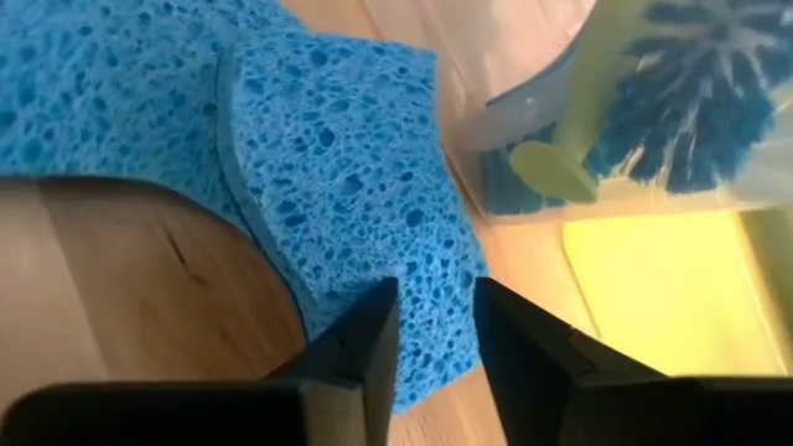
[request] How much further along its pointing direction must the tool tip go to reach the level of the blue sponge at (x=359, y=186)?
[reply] That'd be 0.3 inches.
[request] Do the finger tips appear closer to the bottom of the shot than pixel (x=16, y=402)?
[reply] No.
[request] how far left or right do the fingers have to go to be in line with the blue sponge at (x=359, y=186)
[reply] 0.9 inches left, more or less.
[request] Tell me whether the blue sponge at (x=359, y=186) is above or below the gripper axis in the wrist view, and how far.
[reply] Go 1.1 inches up.
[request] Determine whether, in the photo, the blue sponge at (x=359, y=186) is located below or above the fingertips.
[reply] In the photo, the blue sponge at (x=359, y=186) is above the fingertips.
